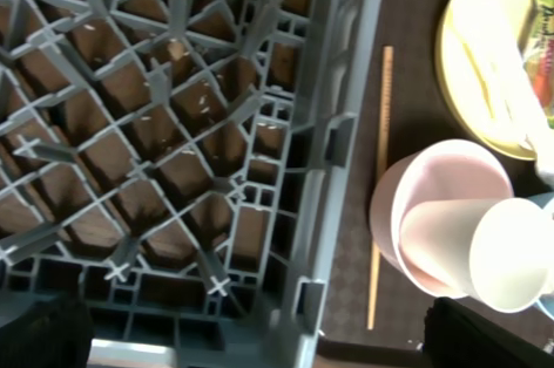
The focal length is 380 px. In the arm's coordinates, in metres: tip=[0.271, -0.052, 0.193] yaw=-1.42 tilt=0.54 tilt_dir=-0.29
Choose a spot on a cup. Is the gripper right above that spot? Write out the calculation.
Cup: at (475, 242)
Where the gripper would land: (193, 232)
Offset right in the picture ~ 0.169 m
Offset up in the picture ~ 0.000 m
Picture right, in the arm's axes = (cos(yaw), sin(yaw)) = (cos(-1.42), sin(-1.42)) = (0.150, -0.989)
Picture up, in the arm's axes = (-sin(yaw), cos(yaw)) = (0.989, 0.150)
Move = offset right * picture right + offset up * picture up = 0.169 * (0.150, -0.989) + 0.000 * (0.989, 0.150) = (0.025, -0.167) m
Target = tip + move = (0.271, -0.052) + (0.025, -0.167) = (0.296, -0.219) m
Distance to move = sqrt(0.025**2 + (-0.167)**2) = 0.169 m
Lined up (within 0.02 m)? 0.169 >= 0.02, so no
